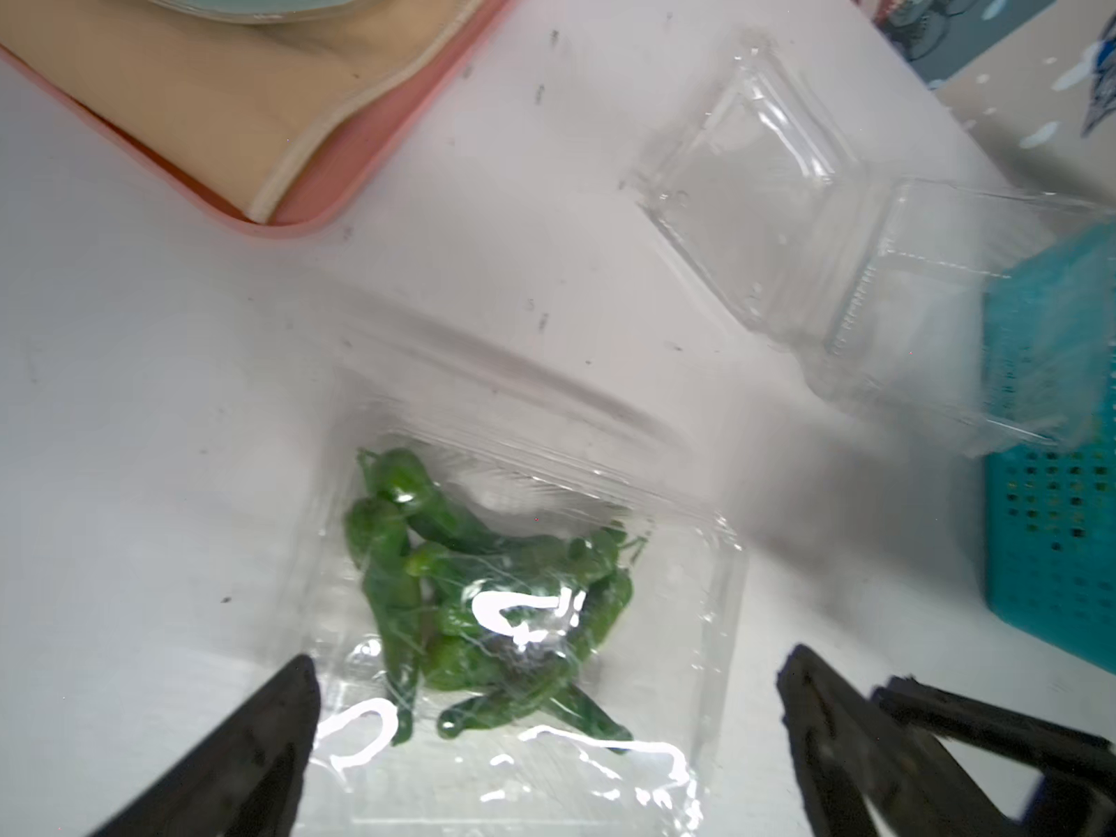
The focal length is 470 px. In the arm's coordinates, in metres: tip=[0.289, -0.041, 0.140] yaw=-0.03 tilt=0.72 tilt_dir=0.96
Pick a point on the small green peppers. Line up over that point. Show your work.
Small green peppers: at (448, 579)
Where the gripper would land: (439, 582)
Gap right in the image ≈ 0.004 m
Gap up in the image ≈ 0.000 m
Image right, in the arm's axes = (cos(yaw), sin(yaw)) = (cos(-0.03), sin(-0.03)) = (1.000, -0.030)
Image up, in the arm's axes = (-sin(yaw), cos(yaw)) = (0.030, 1.000)
Move = gap right × image right + gap up × image up = 0.004 × (1.000, -0.030) + 0.000 × (0.030, 1.000) = (0.004, 0.000) m
New position = tip + move = (0.289, -0.041) + (0.004, 0.000) = (0.293, -0.041) m
Distance to move = √(0.004² + 0.000²) = 0.004 m
Lined up already (within 0.02 m)? 0.004 < 0.02, so yes
